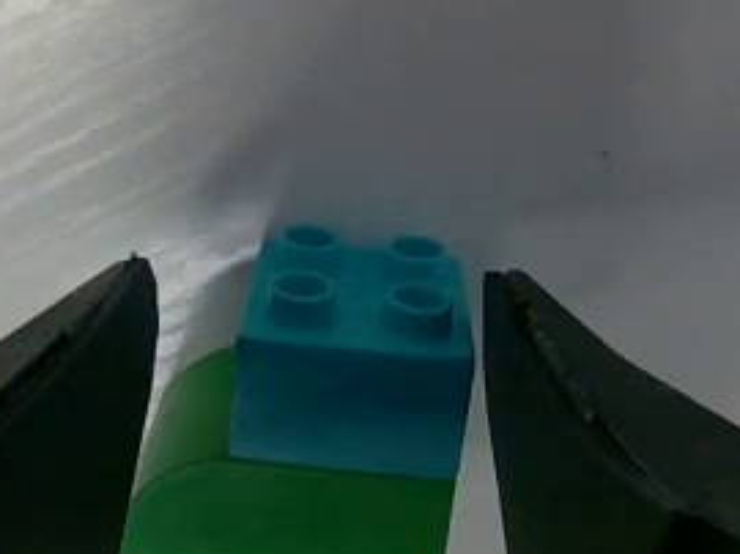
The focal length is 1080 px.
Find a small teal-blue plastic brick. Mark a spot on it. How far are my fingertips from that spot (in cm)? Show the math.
Where the fingertips would meet: at (315, 285), depth ≈ 14.9 cm
Small teal-blue plastic brick: at (352, 382), depth ≈ 13.4 cm
Ahead = object depth − fingertip depth = 13.4 − 14.9 = -1.5 cm
Right of the fingertips ≈ 0.5 cm
Down from the fingertips ≈ 1.0 cm
Total distance = √(ahead² + right² + down²) = √((-1.5)² + 0.5² + 1.0²) = 1.9 cm
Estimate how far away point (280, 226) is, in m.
0.166
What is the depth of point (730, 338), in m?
0.170
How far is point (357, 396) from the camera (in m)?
0.135
